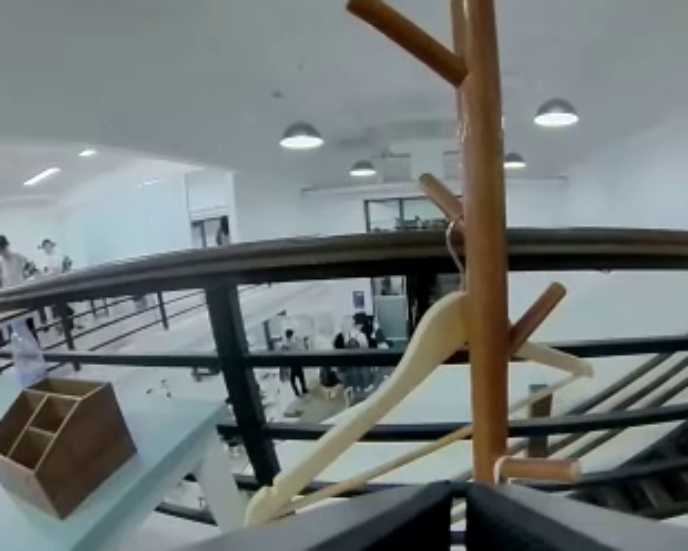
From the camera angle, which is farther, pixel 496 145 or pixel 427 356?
pixel 427 356

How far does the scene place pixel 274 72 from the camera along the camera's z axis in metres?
3.78

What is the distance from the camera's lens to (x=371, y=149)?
5773 millimetres

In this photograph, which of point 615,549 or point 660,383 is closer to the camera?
point 615,549

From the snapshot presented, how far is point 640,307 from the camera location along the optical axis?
5.389 feet

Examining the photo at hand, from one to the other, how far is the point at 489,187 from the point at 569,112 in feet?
13.61

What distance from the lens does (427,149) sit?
5.41 m

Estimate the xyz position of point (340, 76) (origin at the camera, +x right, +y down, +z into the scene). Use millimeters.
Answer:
(-148, -2450, 4031)

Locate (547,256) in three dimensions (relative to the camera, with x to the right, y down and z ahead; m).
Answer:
(0.336, -0.040, 0.497)

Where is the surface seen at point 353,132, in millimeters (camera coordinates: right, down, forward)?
(87, -2364, 5540)

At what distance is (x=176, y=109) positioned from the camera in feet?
12.31

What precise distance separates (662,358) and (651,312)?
1.279 feet

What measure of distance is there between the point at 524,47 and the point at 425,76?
1368 millimetres

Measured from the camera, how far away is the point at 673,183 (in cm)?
270.2

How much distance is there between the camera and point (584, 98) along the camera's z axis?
3425 millimetres

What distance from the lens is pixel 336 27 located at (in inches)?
125.53

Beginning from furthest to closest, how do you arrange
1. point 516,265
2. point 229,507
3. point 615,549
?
point 229,507
point 516,265
point 615,549

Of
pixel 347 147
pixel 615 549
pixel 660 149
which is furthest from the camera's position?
pixel 347 147

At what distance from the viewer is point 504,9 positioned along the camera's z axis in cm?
251.5

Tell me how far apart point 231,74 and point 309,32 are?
38.19 inches

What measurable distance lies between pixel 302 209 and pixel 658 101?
615.8 cm

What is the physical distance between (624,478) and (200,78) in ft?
14.89

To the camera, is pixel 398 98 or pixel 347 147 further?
pixel 347 147
